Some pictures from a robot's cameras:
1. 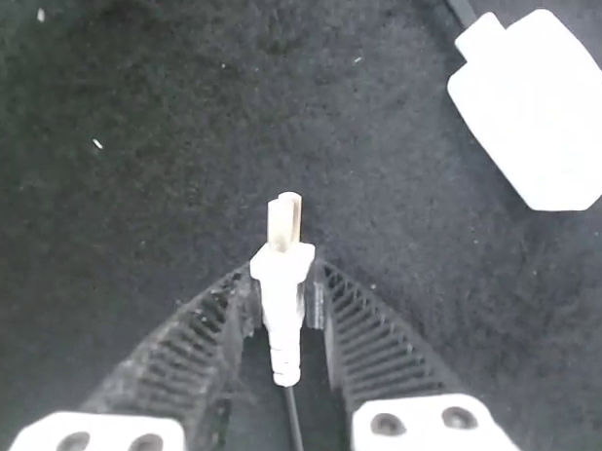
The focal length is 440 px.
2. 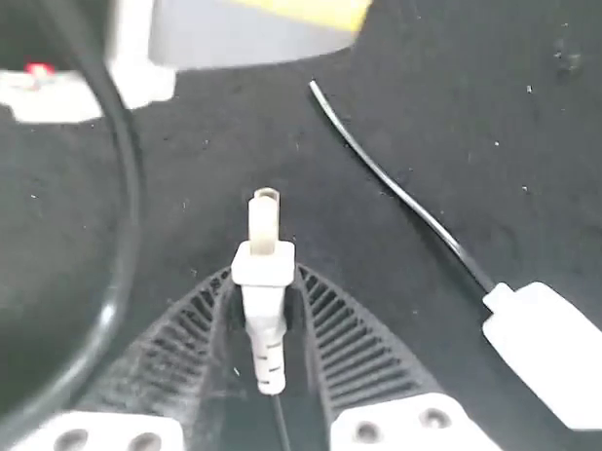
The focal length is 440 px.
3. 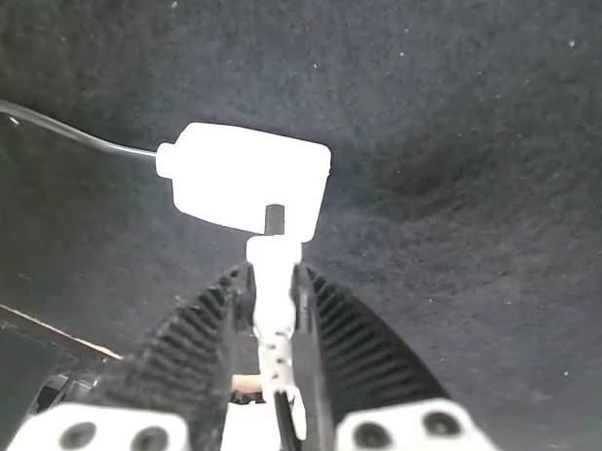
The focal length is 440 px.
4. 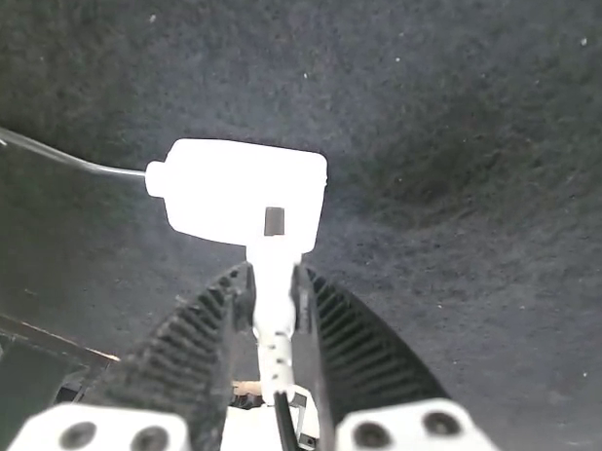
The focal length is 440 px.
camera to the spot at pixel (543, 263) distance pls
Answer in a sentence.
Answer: Measured from the camera, the spot at pixel (543, 263) is 157 mm away.
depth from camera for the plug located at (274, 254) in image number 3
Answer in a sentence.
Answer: The photo places the plug located at (274, 254) in image number 3 at a depth of 130 mm.
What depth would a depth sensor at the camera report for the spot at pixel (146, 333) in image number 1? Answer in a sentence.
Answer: The distance between the camera and the spot at pixel (146, 333) in image number 1 comes out to 127 mm.
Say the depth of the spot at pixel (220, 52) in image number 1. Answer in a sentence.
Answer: The camera is separated from the spot at pixel (220, 52) in image number 1 by 123 mm.
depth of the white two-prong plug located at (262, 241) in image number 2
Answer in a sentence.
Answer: Looking through the camera, the white two-prong plug located at (262, 241) in image number 2 is about 114 mm away.
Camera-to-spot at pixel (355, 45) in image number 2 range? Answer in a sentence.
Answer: From where the picture was taken, the spot at pixel (355, 45) in image number 2 is about 240 mm away.
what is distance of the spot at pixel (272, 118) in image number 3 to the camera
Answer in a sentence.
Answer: The distance from the camera to the spot at pixel (272, 118) in image number 3 is 141 mm.
